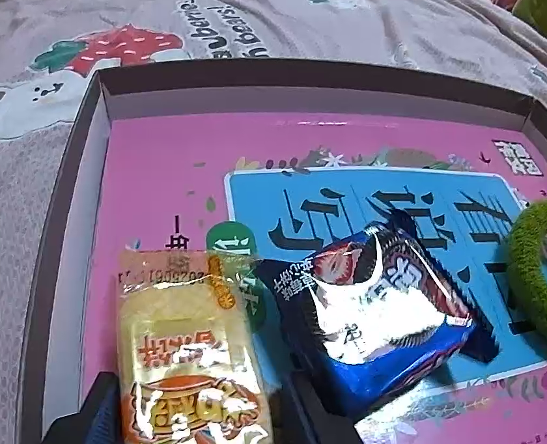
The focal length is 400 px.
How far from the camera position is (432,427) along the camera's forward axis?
0.118m

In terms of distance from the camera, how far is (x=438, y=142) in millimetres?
226

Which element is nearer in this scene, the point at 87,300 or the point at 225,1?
the point at 87,300

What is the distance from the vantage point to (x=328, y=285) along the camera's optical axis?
121 millimetres

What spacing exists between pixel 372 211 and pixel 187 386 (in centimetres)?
11.7

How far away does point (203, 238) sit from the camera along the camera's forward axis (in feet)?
0.523

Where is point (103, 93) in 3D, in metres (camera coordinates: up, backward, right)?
(0.072, -0.196, -0.088)

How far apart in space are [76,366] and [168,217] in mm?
73

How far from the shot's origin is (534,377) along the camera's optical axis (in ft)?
0.438

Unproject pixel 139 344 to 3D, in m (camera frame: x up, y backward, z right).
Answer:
(-0.032, -0.098, -0.035)

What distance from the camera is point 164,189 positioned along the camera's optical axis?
0.175 metres

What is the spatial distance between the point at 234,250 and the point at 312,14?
0.299 metres

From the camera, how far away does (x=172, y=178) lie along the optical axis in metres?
0.180

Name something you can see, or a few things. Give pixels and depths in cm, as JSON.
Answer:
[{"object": "yellow snack packet", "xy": [193, 405], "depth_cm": 9.1}, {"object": "shallow pink-floored box", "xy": [63, 236], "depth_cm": 12.9}, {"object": "blue cookie packet", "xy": [376, 327], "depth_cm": 11.4}]

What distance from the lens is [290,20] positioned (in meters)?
0.337

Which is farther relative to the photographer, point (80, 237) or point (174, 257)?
point (80, 237)

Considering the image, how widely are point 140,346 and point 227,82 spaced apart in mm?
159
